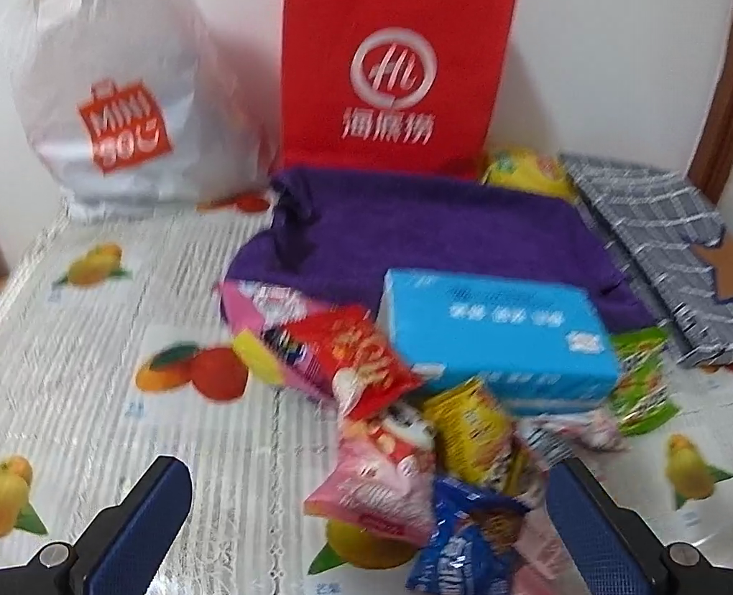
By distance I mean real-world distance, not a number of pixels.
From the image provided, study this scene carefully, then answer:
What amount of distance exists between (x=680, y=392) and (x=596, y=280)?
13.6 cm

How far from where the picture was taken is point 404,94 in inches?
16.89

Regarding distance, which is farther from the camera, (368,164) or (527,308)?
(368,164)

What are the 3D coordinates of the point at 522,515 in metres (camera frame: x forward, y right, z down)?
(0.197, 0.081, 0.111)

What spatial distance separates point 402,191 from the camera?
1.593 feet

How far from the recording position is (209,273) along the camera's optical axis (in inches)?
14.81

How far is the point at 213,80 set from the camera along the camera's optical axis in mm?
385

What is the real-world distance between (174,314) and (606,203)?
1.506ft

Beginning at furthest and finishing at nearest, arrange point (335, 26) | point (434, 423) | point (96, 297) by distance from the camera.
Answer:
point (335, 26), point (96, 297), point (434, 423)

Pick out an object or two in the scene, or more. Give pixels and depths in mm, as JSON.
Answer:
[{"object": "dark blue biscuit packet", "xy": [466, 545], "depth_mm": 186}, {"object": "light blue rectangular tissue box", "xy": [499, 333], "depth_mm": 264}, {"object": "orange logo", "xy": [125, 129], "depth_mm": 375}, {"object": "fruit-printed plastic-covered tabletop", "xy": [88, 383], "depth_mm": 271}, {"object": "pink crinkled packet", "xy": [369, 488], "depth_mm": 197}, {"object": "folded purple towel", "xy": [427, 226], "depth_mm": 461}]

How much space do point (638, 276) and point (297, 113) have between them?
1.321ft

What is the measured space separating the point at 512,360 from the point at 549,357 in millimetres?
27

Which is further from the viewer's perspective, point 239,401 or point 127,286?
point 127,286

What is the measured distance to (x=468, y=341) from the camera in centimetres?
25.8

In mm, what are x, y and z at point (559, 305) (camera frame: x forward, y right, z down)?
(290, 136, 4)

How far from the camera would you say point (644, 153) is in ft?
1.998

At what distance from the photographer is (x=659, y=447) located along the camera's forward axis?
271 mm

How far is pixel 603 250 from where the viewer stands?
41.0cm
